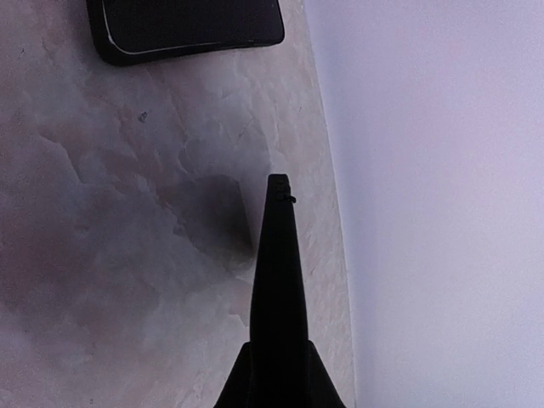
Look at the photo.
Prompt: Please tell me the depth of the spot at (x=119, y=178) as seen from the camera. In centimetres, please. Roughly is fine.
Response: 12 centimetres

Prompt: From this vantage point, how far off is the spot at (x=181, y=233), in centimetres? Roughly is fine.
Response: 15 centimetres

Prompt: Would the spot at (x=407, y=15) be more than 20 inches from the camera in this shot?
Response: no

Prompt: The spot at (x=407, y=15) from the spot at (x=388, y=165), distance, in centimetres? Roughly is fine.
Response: 17 centimetres

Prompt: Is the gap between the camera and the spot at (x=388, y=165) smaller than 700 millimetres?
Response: yes

